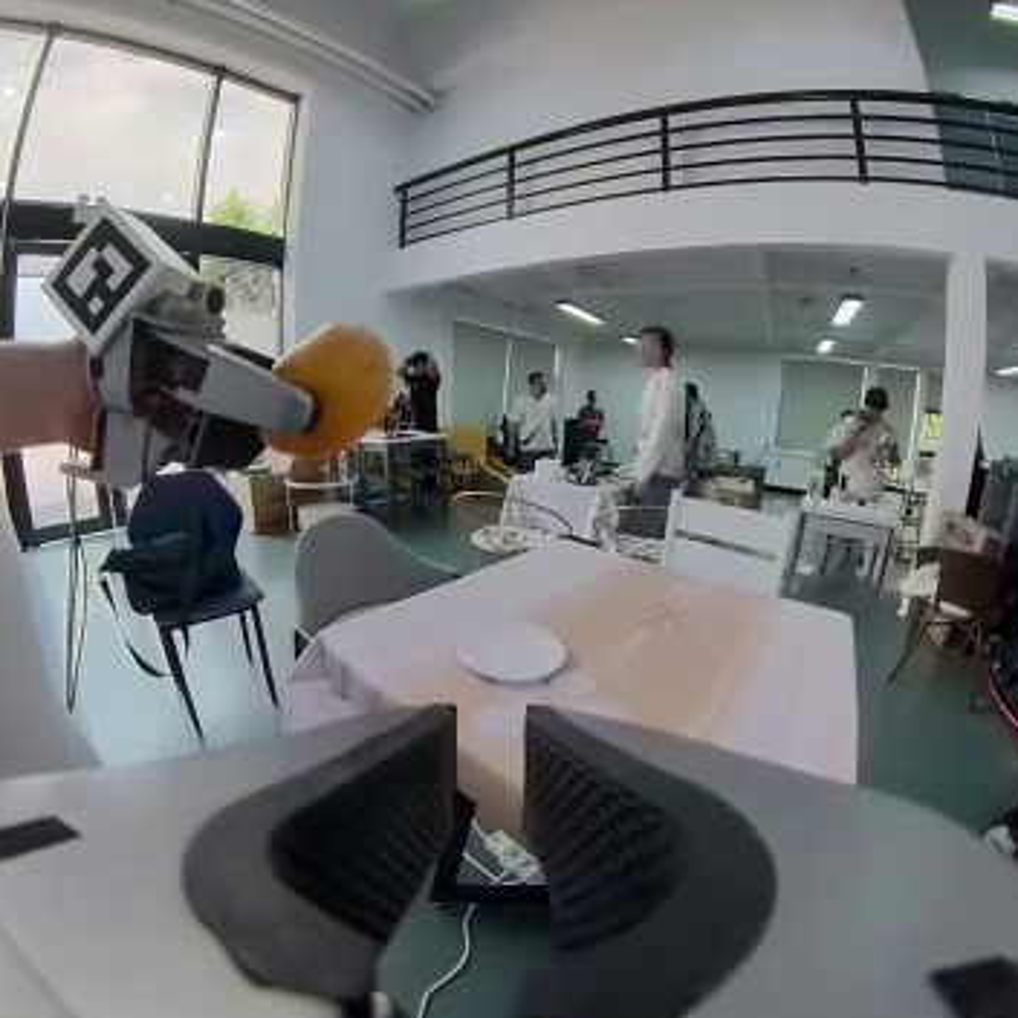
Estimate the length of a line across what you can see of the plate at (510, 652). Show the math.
Actual span: about 15.9 cm
Edge pixels: (458, 652), (568, 652)
Span in pixels = 568 - 458 = 110 px
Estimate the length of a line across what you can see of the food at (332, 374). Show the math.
Actual span: about 7.8 cm
Edge pixels: (326, 458), (337, 325)
Span in pixels = sqrt((337 - 326)^2 + (458 - 325)^2) = 133 px
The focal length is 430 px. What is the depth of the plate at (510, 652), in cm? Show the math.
Depth = focal length * actual span / span in pixels = 430 * 15.9 / 110 = 62.2 cm
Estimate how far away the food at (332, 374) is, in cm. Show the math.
Depth = focal length * actual span / span in pixels = 430 * 7.8 / 133 = 25.2 cm
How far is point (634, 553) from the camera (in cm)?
185.1
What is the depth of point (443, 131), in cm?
421.9
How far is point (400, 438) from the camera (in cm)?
382.4
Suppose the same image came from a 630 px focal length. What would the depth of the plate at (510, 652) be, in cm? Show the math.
Depth = focal length * actual span / span in pixels = 630 * 15.9 / 110 = 91.1 cm
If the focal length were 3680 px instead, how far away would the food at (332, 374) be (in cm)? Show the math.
Depth = focal length * actual span / span in pixels = 3680 * 7.8 / 133 = 215.8 cm
